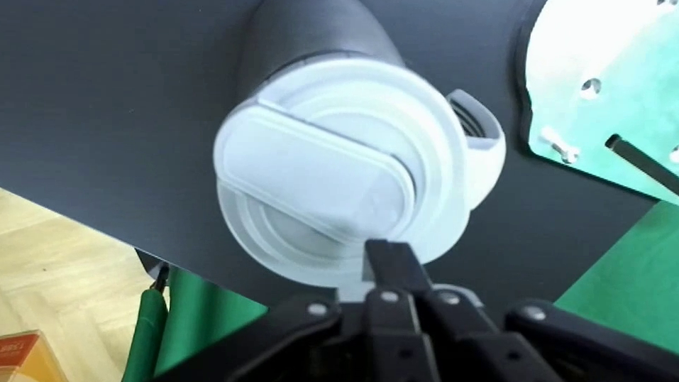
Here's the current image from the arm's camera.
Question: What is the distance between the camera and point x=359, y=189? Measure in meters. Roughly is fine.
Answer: It's about 0.18 m away.

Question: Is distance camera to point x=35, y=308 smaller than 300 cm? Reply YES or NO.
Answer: YES

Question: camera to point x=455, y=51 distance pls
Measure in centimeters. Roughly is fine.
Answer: That's 41 cm.

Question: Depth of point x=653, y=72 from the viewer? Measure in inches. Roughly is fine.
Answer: I'd estimate 16 in.

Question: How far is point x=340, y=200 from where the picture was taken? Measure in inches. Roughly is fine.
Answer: Roughly 7 in from the viewpoint.

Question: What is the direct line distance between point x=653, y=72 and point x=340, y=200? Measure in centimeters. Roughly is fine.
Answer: roughly 34 cm

